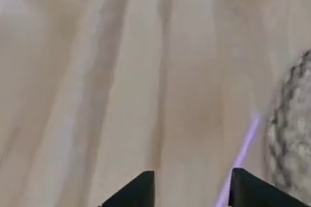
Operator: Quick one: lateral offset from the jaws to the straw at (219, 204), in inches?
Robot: Right 1.1 in.
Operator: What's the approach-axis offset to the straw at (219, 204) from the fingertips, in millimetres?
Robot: 67 mm.
